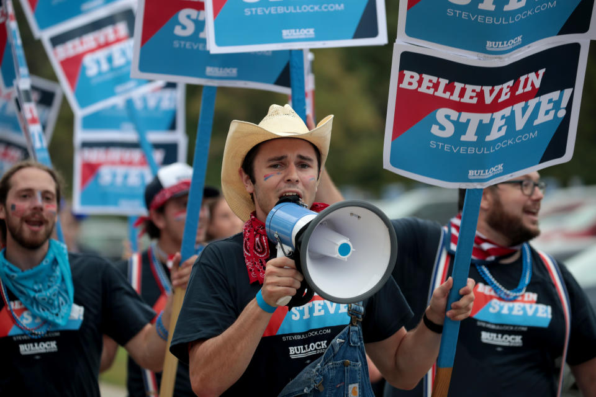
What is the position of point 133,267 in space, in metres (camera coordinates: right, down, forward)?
(-1.05, 0.44, 9.17)

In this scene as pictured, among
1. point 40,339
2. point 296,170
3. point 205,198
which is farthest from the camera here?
point 205,198

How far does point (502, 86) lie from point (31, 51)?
136ft

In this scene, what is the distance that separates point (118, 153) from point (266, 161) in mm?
8189

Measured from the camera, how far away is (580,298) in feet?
23.5

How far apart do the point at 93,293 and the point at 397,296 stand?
2101 mm

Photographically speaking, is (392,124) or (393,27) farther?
(393,27)

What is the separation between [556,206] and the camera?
1382 inches

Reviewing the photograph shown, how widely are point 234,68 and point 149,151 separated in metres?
3.54

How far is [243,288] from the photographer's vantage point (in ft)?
16.5

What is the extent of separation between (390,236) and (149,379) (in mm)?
4327

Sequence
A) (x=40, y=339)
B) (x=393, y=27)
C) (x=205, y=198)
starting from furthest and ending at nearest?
1. (x=393, y=27)
2. (x=205, y=198)
3. (x=40, y=339)

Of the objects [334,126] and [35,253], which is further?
[334,126]

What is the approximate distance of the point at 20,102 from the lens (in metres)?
8.45

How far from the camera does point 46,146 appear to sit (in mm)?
8586

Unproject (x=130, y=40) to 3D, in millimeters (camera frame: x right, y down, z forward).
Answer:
(-1295, -1223, 11055)

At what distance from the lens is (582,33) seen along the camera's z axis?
16.6 feet

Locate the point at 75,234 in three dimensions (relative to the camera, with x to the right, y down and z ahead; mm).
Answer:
(-2874, 461, 18516)

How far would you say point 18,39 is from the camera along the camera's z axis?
871cm

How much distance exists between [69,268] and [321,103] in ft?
110

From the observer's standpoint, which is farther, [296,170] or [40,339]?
[40,339]

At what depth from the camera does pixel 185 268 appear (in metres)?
6.45

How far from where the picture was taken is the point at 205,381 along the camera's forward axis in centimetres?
468
